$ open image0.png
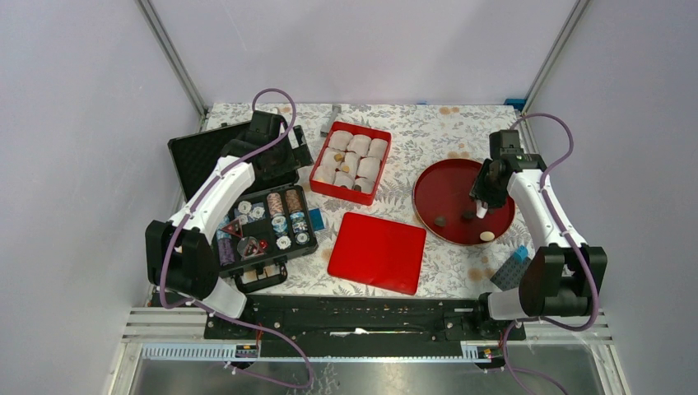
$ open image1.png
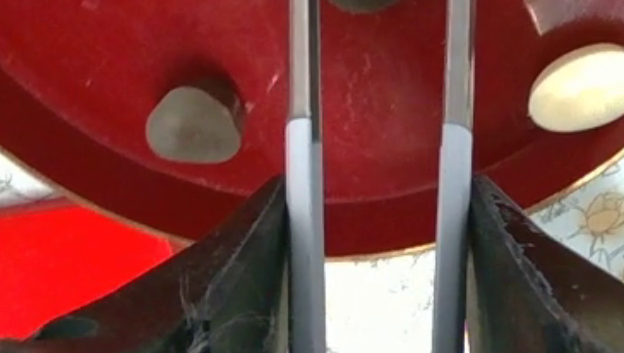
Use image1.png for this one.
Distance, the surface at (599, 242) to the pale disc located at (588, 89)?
roughly 82 millimetres
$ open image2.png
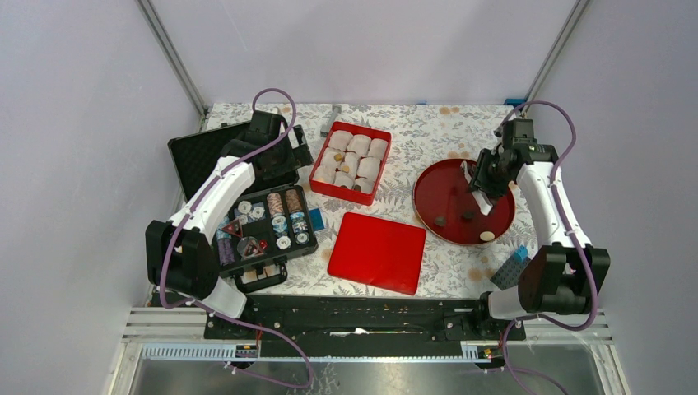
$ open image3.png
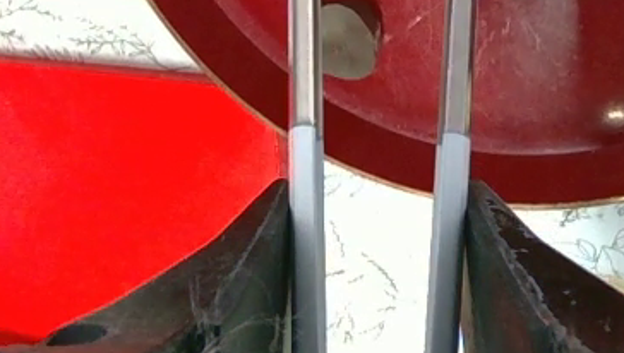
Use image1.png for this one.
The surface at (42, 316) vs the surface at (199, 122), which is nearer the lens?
the surface at (199, 122)
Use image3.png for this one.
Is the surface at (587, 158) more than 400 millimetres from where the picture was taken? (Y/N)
N
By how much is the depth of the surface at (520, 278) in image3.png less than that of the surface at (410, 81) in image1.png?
172 millimetres
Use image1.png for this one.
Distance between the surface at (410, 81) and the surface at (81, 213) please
roughly 149 millimetres
